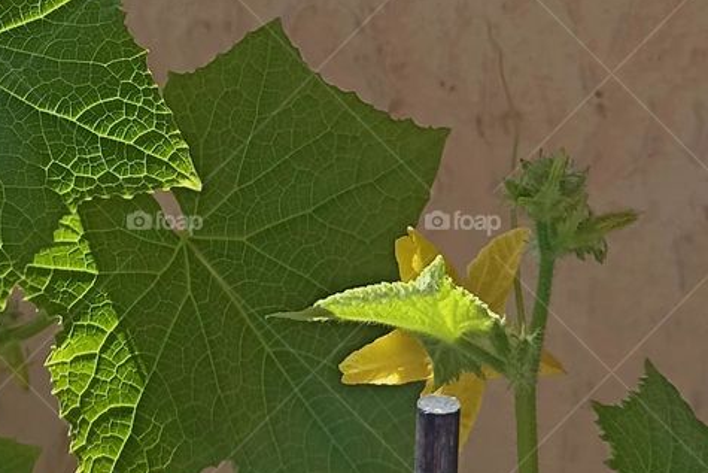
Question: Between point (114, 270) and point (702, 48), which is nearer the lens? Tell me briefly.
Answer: Point (114, 270).

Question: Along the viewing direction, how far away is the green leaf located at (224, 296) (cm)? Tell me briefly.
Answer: Somewhere near 55.7cm.

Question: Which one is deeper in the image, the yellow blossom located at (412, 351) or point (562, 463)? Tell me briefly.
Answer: That's point (562, 463).

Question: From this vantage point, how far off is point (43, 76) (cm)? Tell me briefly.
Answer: It's 49.1cm away.

